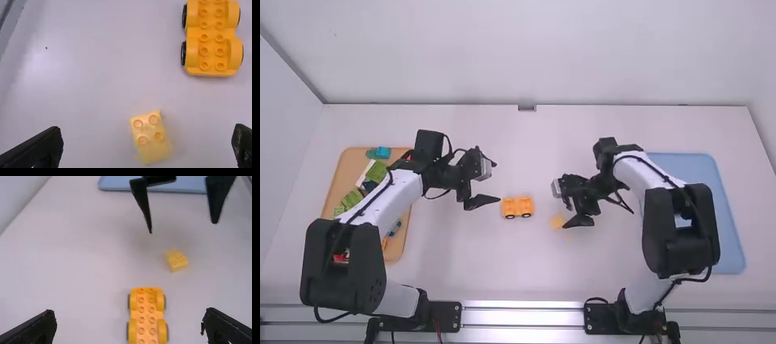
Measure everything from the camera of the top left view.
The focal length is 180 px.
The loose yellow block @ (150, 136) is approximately 3.1 cm in width.
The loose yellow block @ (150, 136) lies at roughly 16.9 cm from the camera.
